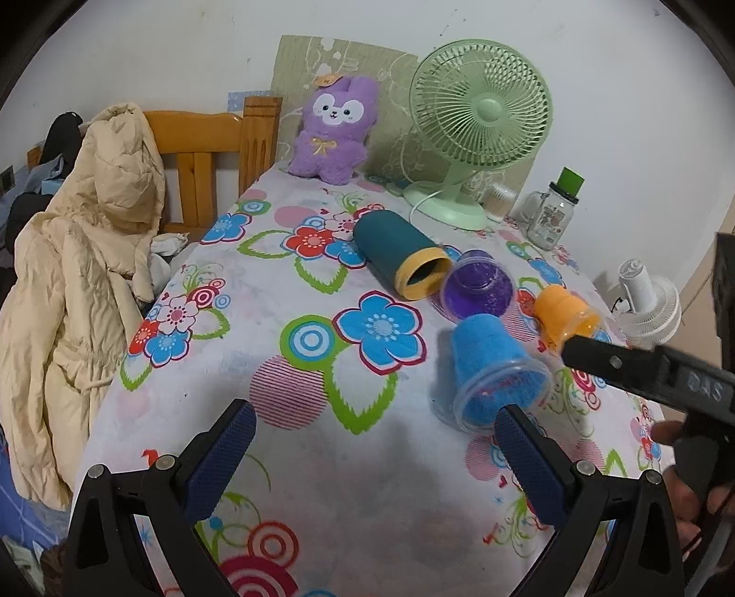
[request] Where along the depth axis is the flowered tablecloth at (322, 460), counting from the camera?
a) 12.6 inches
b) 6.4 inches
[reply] b) 6.4 inches
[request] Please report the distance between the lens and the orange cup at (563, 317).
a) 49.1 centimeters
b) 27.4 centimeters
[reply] b) 27.4 centimeters
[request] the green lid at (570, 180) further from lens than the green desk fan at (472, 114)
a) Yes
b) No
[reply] a) Yes
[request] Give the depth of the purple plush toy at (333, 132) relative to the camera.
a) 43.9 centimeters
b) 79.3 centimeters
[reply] a) 43.9 centimeters
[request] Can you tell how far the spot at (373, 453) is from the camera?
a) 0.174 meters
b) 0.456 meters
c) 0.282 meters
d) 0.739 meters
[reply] a) 0.174 meters
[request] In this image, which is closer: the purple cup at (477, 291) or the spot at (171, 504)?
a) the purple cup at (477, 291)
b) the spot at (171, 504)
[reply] b) the spot at (171, 504)
